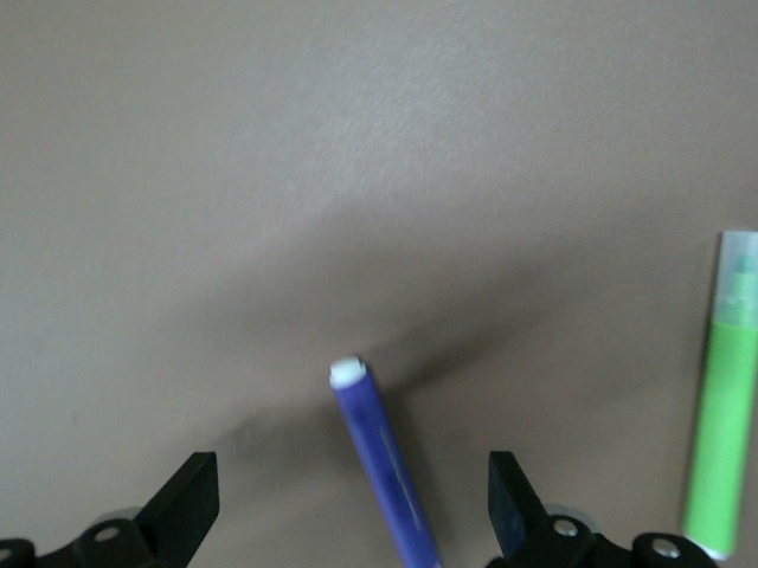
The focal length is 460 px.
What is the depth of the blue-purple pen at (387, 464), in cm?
17.7
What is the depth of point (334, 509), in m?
0.191
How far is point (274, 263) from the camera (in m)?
0.174
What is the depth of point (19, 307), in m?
0.179
